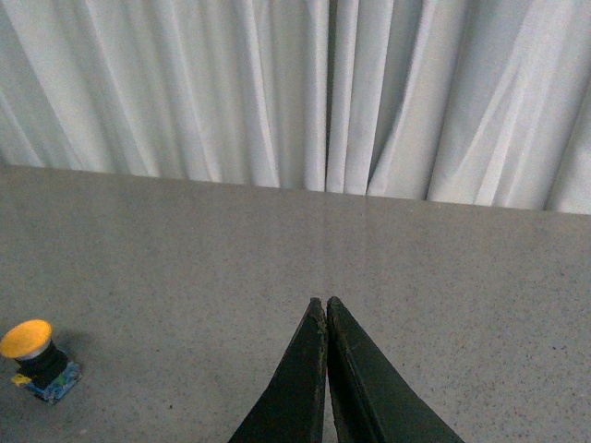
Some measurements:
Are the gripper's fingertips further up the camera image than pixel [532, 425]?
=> yes
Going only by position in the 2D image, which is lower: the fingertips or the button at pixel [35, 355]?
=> the button at pixel [35, 355]
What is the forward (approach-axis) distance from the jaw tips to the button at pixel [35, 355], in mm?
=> ~132 mm
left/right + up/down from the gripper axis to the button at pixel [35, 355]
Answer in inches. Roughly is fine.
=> 9 in to the left and 7 in down
